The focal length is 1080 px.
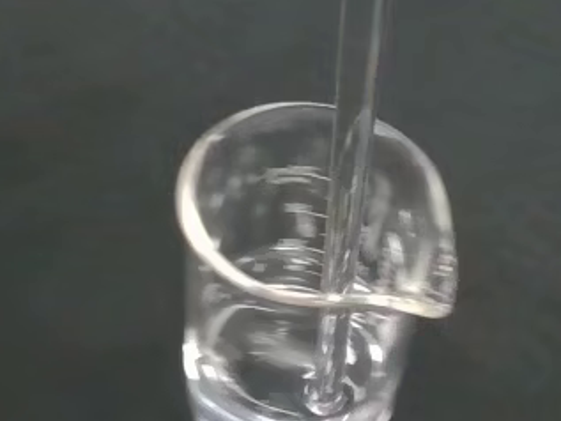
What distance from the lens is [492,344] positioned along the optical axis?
14.39 inches

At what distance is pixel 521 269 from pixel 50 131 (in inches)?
7.21

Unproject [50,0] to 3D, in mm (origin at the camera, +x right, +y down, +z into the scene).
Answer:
(-100, -91, 464)

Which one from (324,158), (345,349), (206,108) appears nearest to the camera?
(345,349)

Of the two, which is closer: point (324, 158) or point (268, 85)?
point (324, 158)

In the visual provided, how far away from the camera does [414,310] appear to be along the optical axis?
25.8 cm

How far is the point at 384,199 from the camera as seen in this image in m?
0.299

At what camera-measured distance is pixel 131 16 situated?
461mm

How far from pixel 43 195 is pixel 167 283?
2.39 inches

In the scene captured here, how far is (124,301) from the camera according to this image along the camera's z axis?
365 millimetres

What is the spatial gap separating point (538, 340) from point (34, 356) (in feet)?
0.548

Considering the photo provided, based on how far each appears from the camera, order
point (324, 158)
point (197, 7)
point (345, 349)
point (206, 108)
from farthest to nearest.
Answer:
point (197, 7) > point (206, 108) > point (324, 158) > point (345, 349)

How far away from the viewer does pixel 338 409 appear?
0.985 ft

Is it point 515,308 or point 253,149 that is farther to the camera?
point 515,308

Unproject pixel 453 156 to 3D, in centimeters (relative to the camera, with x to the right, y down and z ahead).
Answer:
(6.7, -2.1, 42.1)

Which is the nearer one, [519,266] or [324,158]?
[324,158]

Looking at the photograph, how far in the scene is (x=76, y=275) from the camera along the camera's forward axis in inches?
14.61

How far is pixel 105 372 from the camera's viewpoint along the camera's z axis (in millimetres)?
347

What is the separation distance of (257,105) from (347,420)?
164 mm

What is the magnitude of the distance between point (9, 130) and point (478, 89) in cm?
19.0

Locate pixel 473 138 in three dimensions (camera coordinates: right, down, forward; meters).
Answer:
(0.076, -0.028, 0.428)

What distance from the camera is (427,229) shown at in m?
0.279

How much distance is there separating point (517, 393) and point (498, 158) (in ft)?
0.343
